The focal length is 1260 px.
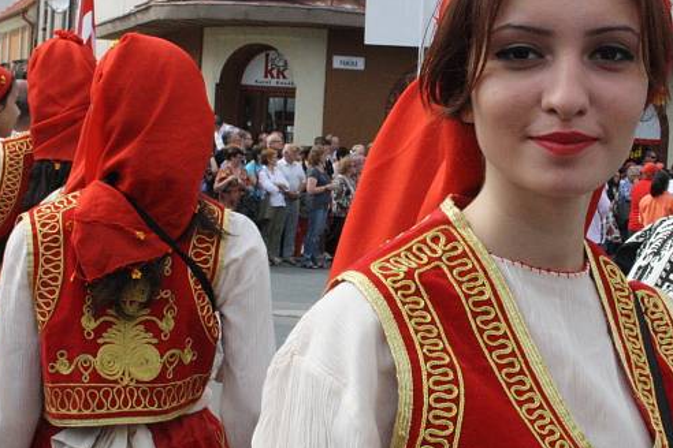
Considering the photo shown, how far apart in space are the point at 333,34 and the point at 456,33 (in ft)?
69.7

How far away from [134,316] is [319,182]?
48.4 feet

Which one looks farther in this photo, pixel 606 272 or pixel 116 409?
pixel 116 409

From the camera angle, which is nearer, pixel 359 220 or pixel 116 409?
pixel 359 220

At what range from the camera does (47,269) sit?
3.14 meters

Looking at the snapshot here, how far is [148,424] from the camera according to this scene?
126 inches

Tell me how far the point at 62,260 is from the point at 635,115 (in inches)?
72.2

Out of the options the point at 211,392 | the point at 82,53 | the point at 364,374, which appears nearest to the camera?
the point at 364,374

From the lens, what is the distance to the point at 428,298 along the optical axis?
62.4 inches

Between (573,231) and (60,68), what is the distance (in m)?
3.24

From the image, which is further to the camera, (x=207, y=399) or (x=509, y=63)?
(x=207, y=399)

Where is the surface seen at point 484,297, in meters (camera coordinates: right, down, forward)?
(0.19, 0.09, 1.63)

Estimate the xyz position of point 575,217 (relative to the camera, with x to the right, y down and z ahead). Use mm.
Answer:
(332, -8, 1740)

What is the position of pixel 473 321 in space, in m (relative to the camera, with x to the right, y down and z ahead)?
(0.18, 0.12, 1.61)

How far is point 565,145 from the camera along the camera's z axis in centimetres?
162

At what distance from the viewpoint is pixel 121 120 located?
324 cm

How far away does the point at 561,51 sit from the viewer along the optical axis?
163 centimetres

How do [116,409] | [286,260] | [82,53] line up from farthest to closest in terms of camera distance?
[286,260]
[82,53]
[116,409]

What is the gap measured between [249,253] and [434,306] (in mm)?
1767

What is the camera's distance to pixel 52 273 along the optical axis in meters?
3.14

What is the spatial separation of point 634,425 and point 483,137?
44cm

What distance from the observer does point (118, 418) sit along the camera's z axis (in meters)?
3.15

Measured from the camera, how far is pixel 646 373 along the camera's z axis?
5.81 ft
